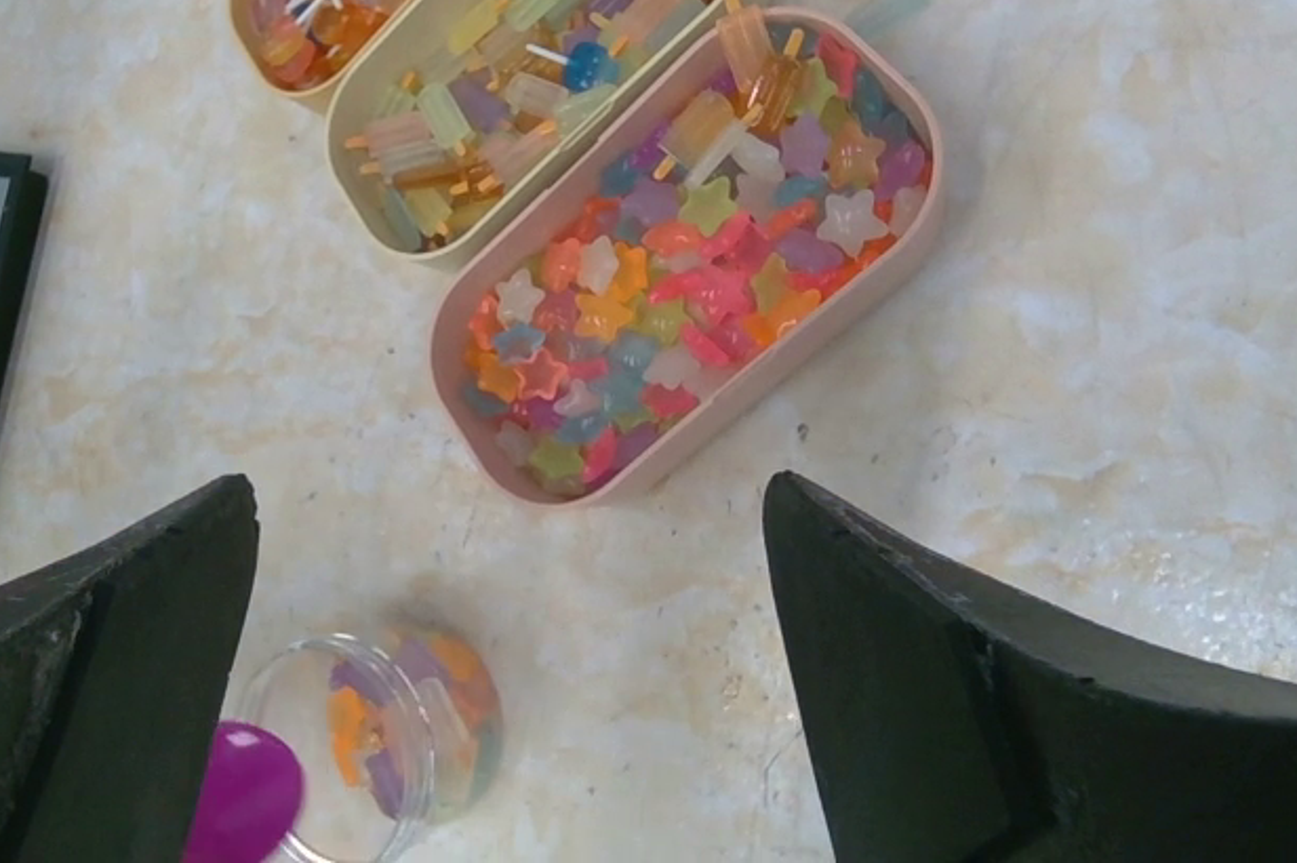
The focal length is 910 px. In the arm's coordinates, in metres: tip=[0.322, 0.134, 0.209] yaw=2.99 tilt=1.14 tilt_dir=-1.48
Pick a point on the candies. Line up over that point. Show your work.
Candies: at (693, 262)
Going straight down, the gripper lands at: (778, 527)
Error right in the picture ~ -0.020 m
Error up in the picture ~ 0.094 m
Picture right, in the arm's axes = (cos(yaw), sin(yaw)) = (cos(2.99), sin(2.99)) = (-0.989, 0.151)
Picture up, in the arm's axes = (-sin(yaw), cos(yaw)) = (-0.151, -0.989)
Move = error right * picture right + error up * picture up = -0.020 * (-0.989, 0.151) + 0.094 * (-0.151, -0.989) = (0.006, -0.096) m
Goal = tip + move = (0.322, 0.134) + (0.006, -0.096) = (0.328, 0.038) m
Length of the move = sqrt(0.006**2 + (-0.096)**2) = 0.096 m
Lined up already (within 0.02 m)? 0.096 >= 0.02, so no
